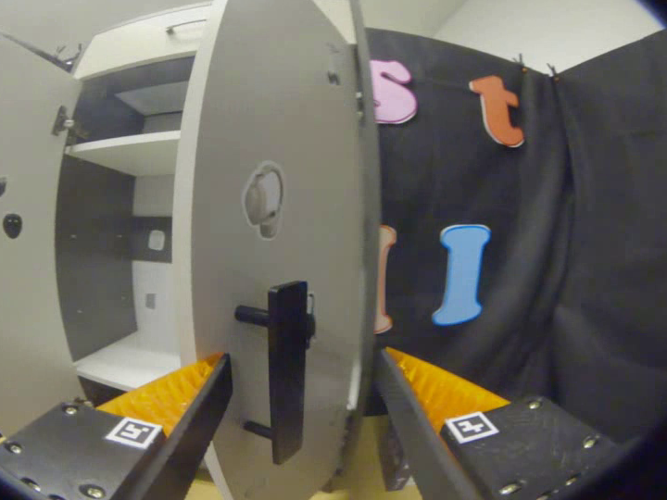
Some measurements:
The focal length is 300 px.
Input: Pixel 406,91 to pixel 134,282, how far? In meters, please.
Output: around 0.838 metres
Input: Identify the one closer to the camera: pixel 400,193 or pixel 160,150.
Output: pixel 160,150
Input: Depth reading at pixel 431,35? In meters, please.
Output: around 1.280 metres
